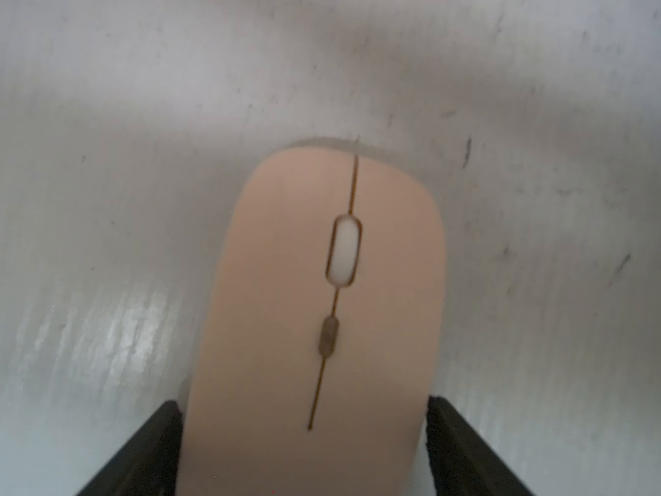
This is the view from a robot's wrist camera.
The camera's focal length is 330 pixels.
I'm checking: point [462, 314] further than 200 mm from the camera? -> no
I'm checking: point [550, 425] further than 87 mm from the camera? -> yes
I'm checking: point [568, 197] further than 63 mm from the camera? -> yes
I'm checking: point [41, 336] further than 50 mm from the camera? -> yes
